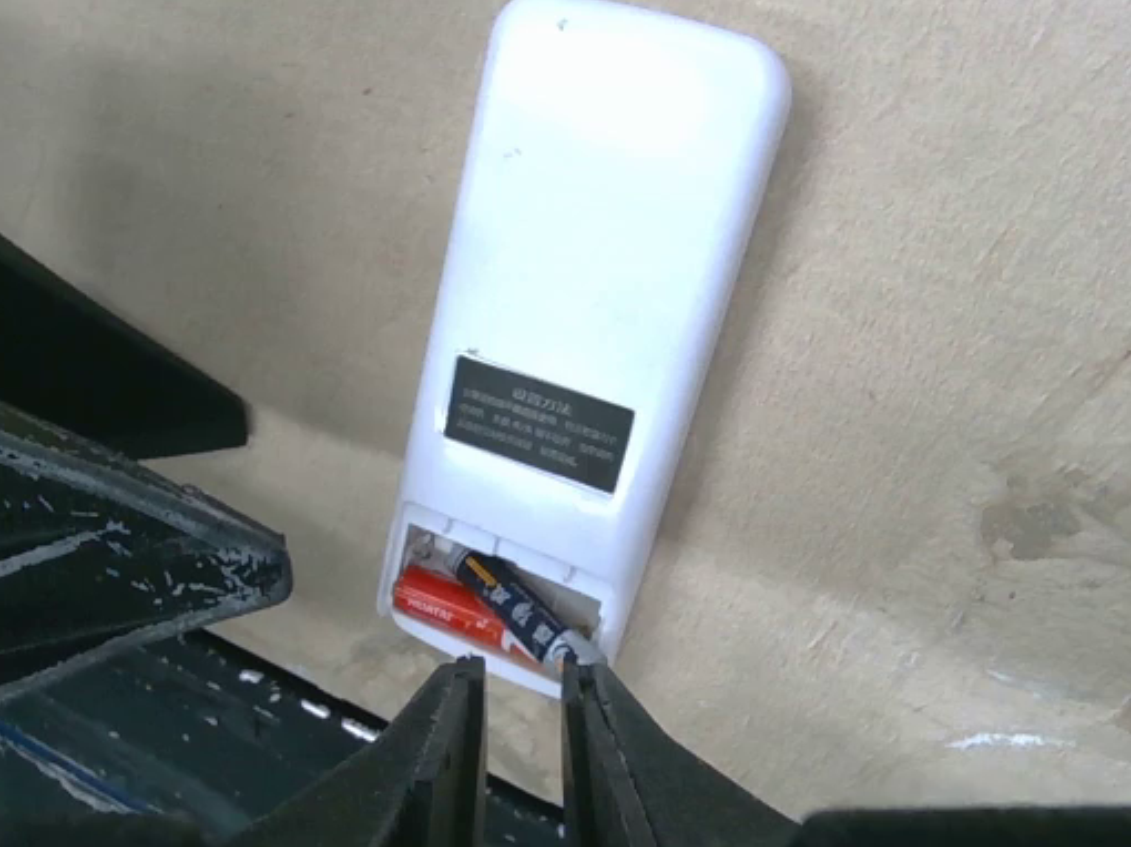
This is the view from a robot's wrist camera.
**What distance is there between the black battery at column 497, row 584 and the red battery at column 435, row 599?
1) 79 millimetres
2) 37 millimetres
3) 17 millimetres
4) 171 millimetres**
3)

